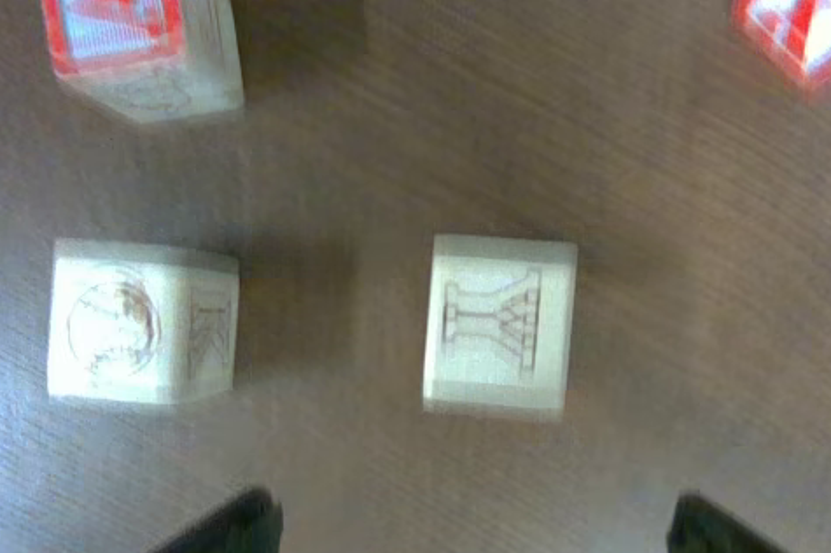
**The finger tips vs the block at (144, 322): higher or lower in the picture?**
Lower.

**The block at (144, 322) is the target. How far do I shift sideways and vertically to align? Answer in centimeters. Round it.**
7 centimeters to the left, 2 centimeters up.

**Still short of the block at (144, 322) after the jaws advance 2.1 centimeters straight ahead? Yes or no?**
Yes.

